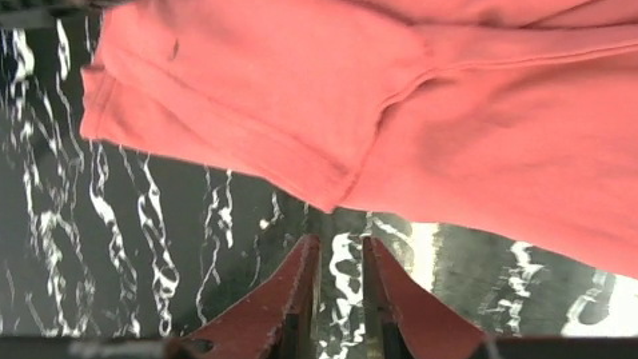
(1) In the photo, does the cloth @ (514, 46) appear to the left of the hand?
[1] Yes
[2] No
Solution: [2]
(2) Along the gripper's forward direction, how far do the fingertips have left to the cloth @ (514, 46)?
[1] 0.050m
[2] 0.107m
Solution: [2]
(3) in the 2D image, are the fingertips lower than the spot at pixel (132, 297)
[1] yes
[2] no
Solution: [2]
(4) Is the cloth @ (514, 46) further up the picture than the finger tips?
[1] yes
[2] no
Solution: [1]
